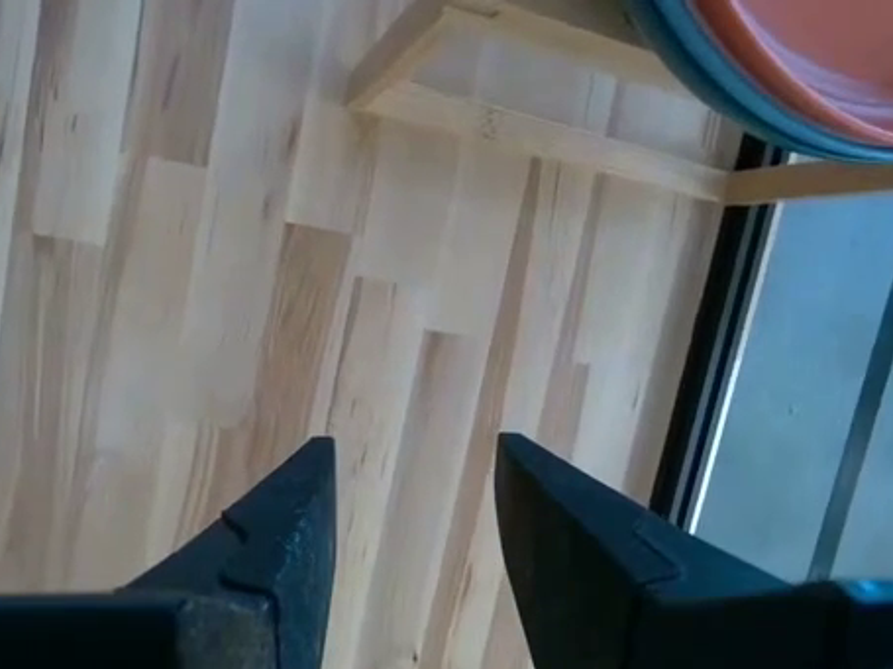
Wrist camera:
### how far left-right is the blue plate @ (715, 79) relative to the hand
[a] right 82 mm
[b] left 82 mm
a

### Quick one: in the hand's frame, is the blue plate up or down from the tool line, and how far?
[a] down 65 mm
[b] up 65 mm
b

### How far away from the viewer does the blue plate sit?
[a] 164 mm
[b] 301 mm
a

